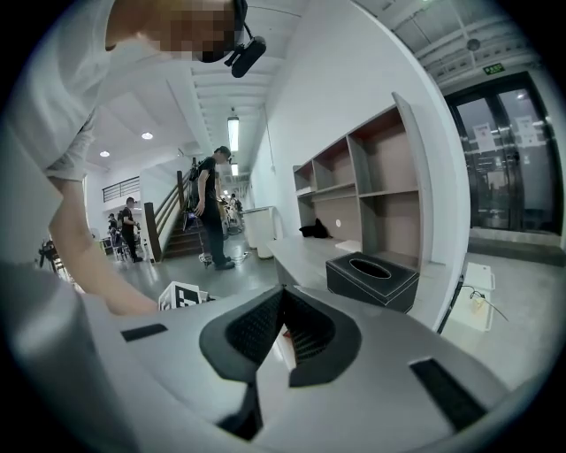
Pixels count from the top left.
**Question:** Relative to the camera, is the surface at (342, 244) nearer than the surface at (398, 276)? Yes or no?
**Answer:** No

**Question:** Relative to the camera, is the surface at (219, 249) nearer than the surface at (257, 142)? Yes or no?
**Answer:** Yes

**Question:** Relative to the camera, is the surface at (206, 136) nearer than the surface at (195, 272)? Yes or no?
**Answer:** No

